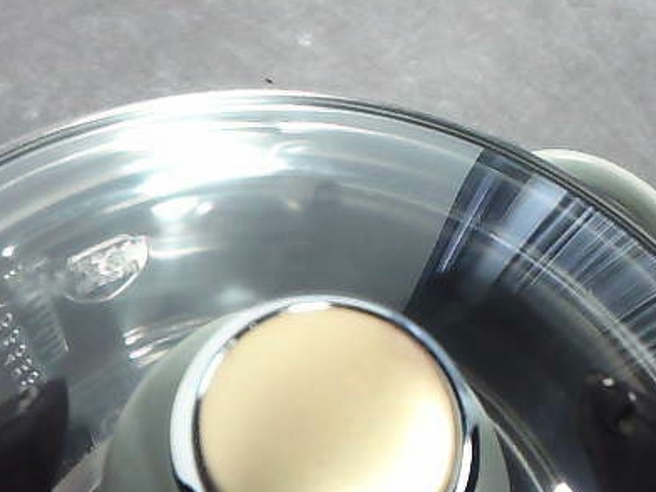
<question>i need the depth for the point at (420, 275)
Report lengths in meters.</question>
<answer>0.230 meters</answer>
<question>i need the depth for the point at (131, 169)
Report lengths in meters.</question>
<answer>0.209 meters</answer>
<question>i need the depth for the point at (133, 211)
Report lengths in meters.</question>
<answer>0.209 meters</answer>
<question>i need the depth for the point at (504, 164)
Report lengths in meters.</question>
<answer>0.226 meters</answer>
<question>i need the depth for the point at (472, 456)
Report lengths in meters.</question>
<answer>0.119 meters</answer>
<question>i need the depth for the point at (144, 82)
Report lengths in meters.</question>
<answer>0.405 meters</answer>
